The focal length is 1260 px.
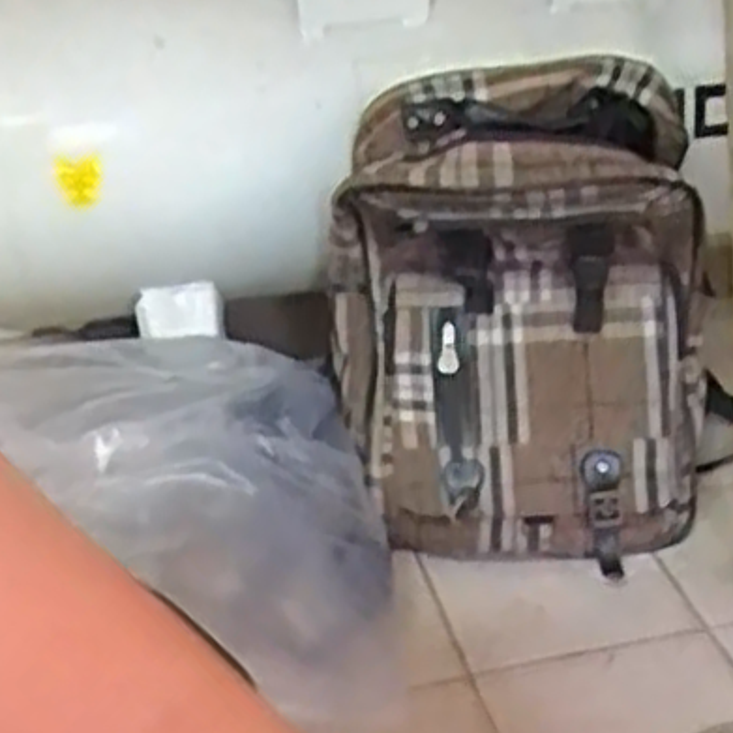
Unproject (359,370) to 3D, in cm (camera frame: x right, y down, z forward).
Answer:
(-0.6, 0.4, 108.5)

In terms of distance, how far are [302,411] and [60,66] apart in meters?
0.33

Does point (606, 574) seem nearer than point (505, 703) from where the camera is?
No

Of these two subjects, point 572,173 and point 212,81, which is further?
point 212,81

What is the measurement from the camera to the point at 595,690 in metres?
0.93

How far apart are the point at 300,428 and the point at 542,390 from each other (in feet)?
0.67

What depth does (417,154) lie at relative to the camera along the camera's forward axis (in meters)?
0.96

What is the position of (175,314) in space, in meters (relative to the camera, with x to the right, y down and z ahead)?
(-0.169, -0.045, 1.142)

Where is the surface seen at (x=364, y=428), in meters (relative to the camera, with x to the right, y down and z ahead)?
(-0.001, 0.053, 1.074)

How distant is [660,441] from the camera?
103.7cm

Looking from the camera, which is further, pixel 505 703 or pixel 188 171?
pixel 188 171

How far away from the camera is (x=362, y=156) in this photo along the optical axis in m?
1.02

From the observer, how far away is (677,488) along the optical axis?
1040 mm

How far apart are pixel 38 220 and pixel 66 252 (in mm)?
36

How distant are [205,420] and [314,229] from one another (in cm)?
23.9

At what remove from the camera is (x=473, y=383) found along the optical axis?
104.4 cm

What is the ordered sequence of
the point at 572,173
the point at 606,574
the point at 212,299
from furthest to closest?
the point at 212,299 → the point at 606,574 → the point at 572,173

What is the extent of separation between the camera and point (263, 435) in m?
0.99

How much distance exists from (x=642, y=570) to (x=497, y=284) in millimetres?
271

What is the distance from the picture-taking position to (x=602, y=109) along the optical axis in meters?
1.01

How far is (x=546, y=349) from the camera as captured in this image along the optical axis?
3.416 feet

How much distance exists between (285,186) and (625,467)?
38.2 cm

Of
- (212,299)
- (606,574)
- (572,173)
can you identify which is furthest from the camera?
(212,299)
